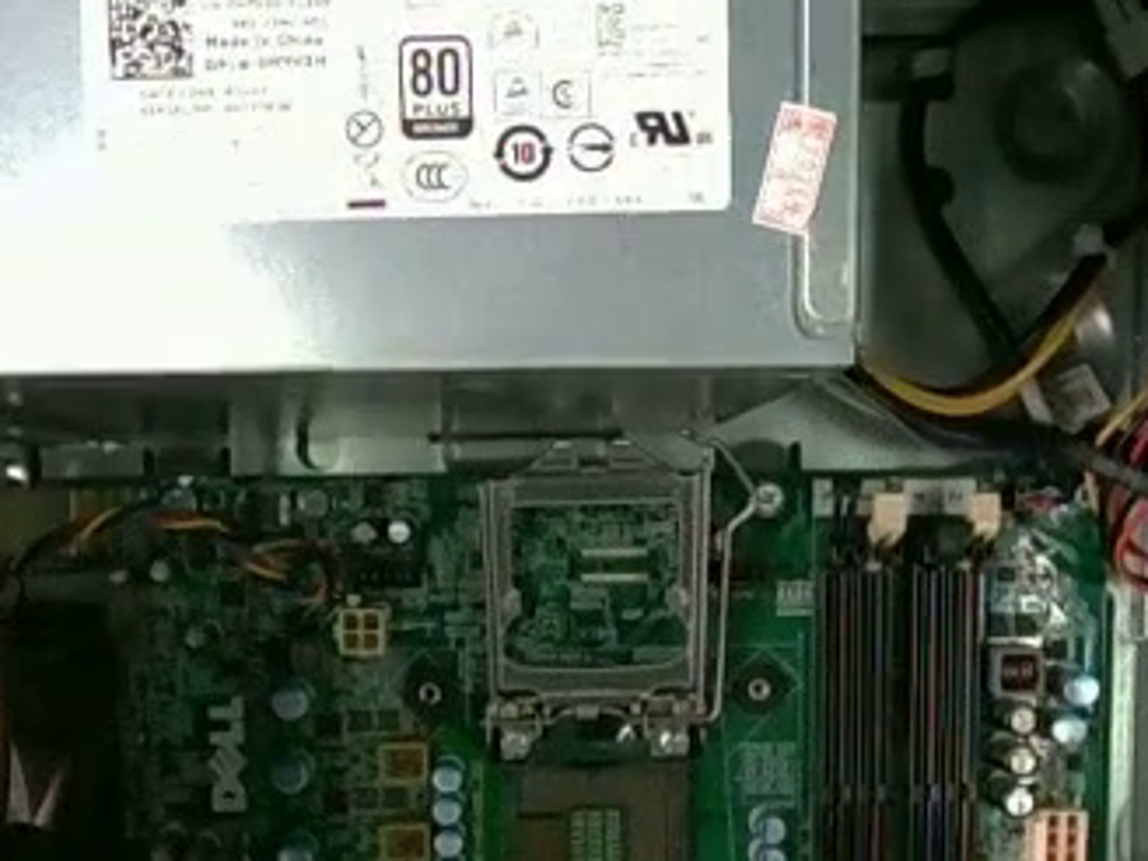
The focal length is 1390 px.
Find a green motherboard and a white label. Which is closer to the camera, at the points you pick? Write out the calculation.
Green motherboard: pixel (512, 782), depth ~ 31.8 cm
White label: pixel (481, 36), depth ~ 16.7 cm
Comparison: 16.7 < 31.8
Closer: white label
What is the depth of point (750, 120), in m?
0.17
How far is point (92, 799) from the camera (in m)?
0.26
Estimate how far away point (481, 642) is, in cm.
31.5
